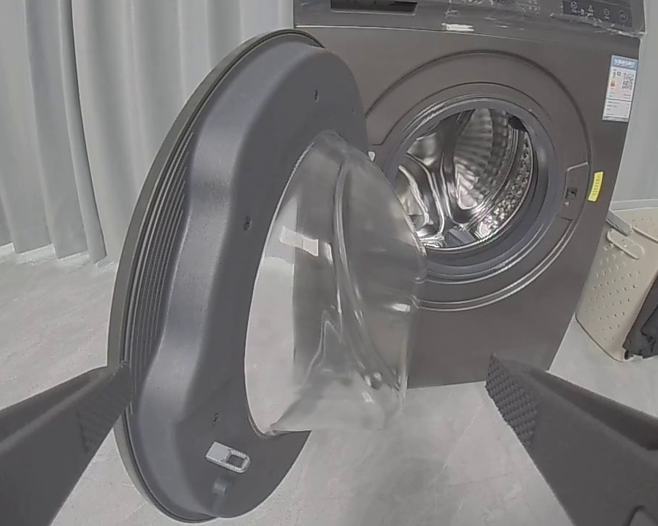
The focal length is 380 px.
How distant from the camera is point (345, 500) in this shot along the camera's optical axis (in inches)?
24.74

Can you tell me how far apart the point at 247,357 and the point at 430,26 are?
18.72 inches

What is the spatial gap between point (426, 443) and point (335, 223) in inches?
24.52

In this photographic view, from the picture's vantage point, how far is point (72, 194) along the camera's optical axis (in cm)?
106.1

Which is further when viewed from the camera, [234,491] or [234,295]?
[234,491]

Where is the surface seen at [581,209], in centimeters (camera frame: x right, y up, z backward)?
(46.4, 7.9, -62.3)

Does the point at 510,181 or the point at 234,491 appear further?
the point at 510,181

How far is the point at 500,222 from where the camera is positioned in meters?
0.72

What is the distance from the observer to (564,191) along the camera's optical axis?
60.7 cm

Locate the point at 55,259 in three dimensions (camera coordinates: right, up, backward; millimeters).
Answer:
(-970, -28, -1170)

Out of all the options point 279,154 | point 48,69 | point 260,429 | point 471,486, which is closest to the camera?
point 279,154

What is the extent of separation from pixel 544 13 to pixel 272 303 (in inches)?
21.73

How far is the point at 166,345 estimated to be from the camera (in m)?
0.19

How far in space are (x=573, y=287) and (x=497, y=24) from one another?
0.54 metres

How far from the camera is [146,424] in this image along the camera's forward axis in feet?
0.61

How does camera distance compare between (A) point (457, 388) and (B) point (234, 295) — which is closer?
(B) point (234, 295)

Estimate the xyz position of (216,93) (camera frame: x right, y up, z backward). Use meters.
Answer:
(-0.063, 0.094, -0.191)

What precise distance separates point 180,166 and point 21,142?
1.24m

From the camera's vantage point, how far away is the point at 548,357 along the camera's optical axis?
82.0cm

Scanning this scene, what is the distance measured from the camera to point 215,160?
0.18 m

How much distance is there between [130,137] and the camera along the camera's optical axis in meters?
1.00

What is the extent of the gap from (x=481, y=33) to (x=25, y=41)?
117.0cm

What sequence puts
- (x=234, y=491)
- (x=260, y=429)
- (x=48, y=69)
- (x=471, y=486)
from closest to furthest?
(x=234, y=491) < (x=260, y=429) < (x=471, y=486) < (x=48, y=69)
